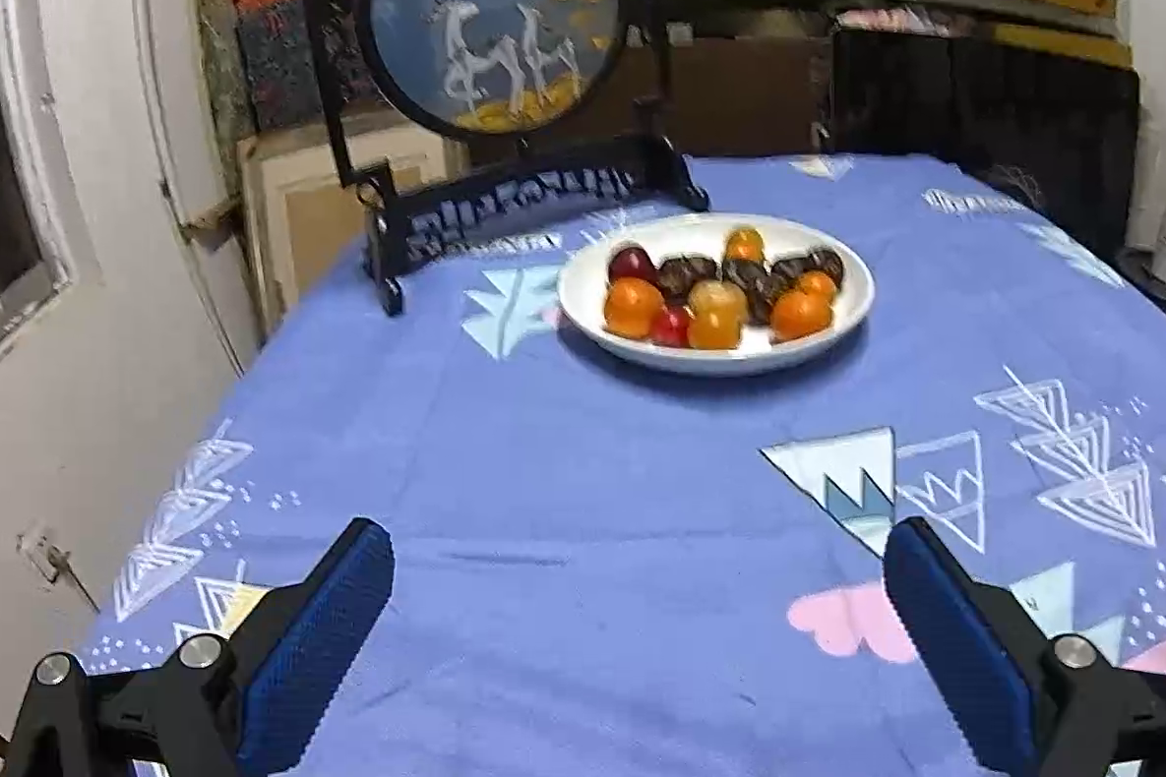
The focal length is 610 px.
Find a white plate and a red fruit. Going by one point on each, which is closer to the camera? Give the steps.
White plate: pixel (681, 235), depth ≈ 59.2 cm
Red fruit: pixel (632, 262), depth ≈ 50.9 cm
Depths: 50.9 < 59.2
Closer: red fruit
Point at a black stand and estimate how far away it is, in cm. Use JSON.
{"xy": [412, 226], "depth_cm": 60.9}
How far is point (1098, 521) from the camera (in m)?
0.28
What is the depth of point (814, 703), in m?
0.22
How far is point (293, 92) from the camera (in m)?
1.36
